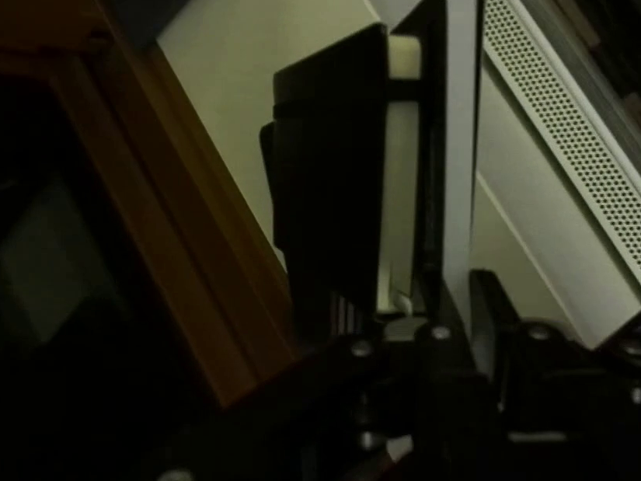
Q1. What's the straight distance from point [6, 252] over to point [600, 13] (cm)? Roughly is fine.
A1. The estimated distance from point [600, 13] to point [6, 252] is 110 cm.

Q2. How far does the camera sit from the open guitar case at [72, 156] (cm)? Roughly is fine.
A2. I can't answer that: there isn't an open guitar case in the photo.

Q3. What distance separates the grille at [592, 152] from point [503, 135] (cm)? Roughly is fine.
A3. In the real scene, the grille at [592, 152] and point [503, 135] are separated by 7 cm, point to point.

